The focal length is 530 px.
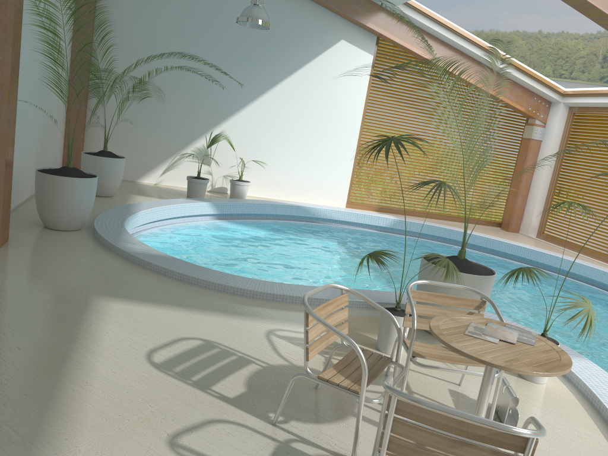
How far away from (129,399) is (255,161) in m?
7.77

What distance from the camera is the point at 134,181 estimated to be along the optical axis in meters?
10.3

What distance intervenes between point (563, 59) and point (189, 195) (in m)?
12.8

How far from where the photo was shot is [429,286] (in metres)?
4.58

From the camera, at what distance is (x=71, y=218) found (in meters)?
5.95

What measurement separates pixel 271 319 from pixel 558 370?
246 cm

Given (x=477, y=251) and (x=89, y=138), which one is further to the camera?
(x=477, y=251)

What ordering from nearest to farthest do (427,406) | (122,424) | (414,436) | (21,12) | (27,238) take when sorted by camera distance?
(427,406) < (414,436) < (122,424) < (21,12) < (27,238)

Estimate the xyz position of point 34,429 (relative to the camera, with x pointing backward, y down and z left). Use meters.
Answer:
(-2.52, 0.96, 1.29)

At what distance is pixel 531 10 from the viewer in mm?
16357

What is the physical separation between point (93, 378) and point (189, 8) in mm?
8484

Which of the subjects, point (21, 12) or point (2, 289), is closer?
point (2, 289)

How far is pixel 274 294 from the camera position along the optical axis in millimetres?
4856

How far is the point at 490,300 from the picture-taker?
352 centimetres

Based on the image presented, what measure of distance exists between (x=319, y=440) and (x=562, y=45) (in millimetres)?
16796

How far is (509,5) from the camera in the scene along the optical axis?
16623mm

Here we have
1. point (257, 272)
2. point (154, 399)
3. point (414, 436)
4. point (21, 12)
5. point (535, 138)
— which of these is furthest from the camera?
point (535, 138)

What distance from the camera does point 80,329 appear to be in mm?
3644

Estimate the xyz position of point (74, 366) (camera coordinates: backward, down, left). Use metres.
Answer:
(-3.15, 0.83, 1.37)

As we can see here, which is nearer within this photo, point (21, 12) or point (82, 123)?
point (21, 12)

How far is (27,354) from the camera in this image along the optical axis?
3.20 m

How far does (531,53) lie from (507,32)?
40.4 inches

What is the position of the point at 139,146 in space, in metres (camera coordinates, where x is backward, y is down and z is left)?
(-10.19, -1.57, 3.18)
